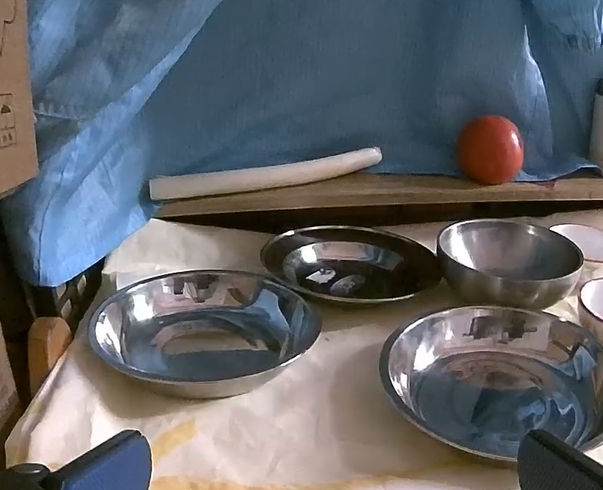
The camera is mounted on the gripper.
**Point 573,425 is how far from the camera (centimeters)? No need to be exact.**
30

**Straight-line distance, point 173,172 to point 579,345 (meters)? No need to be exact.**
0.38

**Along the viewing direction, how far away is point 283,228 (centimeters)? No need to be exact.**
58

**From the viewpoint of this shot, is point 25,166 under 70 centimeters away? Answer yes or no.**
Yes.

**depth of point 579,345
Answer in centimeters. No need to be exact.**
35

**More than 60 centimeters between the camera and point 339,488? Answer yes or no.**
No.

